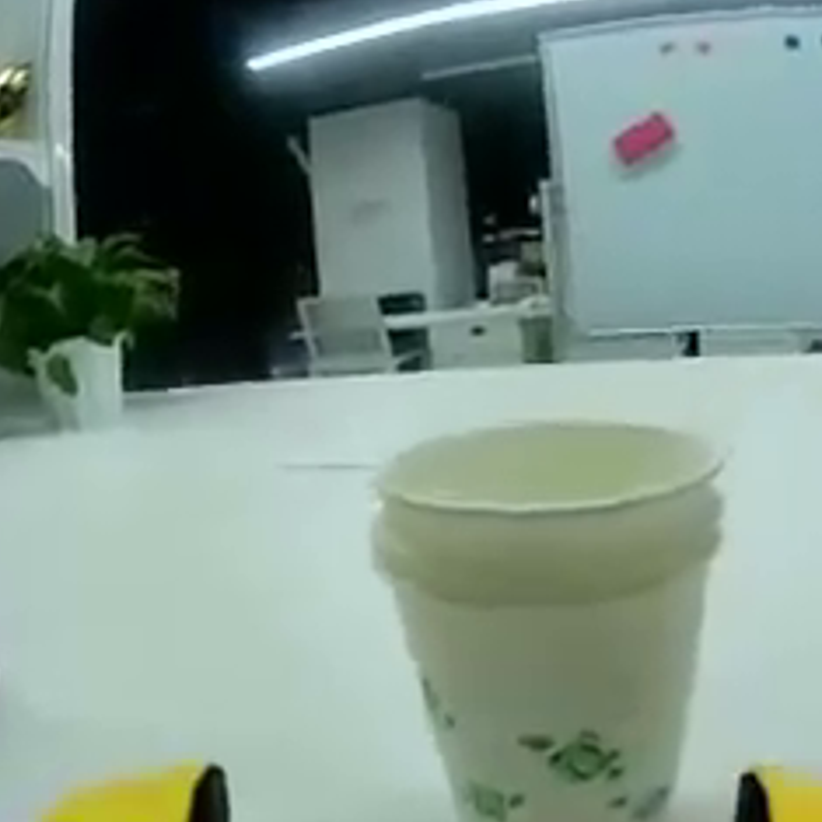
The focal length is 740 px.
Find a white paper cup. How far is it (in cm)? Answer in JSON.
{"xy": [543, 547], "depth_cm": 11.9}
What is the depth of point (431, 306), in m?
6.116
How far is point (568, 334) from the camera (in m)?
1.395
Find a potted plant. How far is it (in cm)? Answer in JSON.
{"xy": [64, 302], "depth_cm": 95.6}
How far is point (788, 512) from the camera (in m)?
0.383
